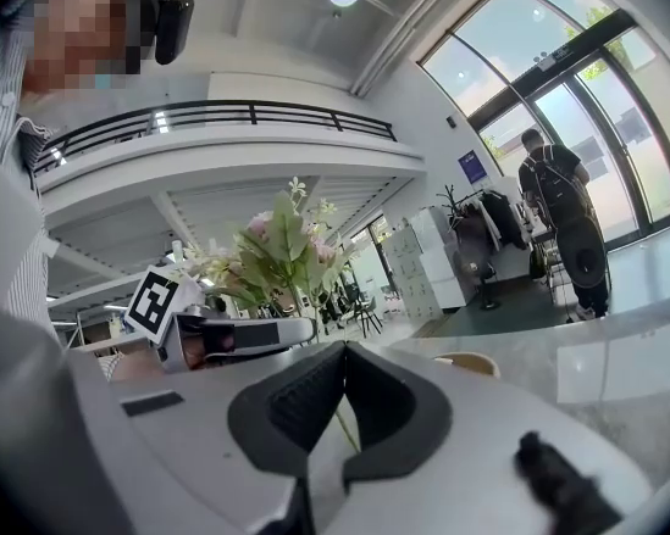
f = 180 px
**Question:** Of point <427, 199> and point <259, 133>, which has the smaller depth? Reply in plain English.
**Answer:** Of point <427, 199> and point <259, 133>, the camera is closer to point <259, 133>.

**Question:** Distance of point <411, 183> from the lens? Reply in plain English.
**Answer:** The depth of point <411, 183> is 3.20 metres.

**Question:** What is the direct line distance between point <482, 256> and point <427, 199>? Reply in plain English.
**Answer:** Measured point to point, point <482, 256> and point <427, 199> are 1.60 metres apart.

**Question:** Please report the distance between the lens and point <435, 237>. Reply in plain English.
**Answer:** Point <435, 237> lies at roughly 2.68 metres from the camera.

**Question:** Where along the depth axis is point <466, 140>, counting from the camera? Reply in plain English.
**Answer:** Point <466, 140> appears at a camera distance of 2.08 metres.

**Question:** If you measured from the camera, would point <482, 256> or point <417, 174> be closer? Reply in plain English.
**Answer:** From the camera's viewpoint, the closer of point <482, 256> and point <417, 174> is point <482, 256>.

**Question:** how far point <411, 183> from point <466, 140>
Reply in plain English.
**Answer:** Measured in 3D, the distance from point <411, 183> to point <466, 140> is 1.29 metres.

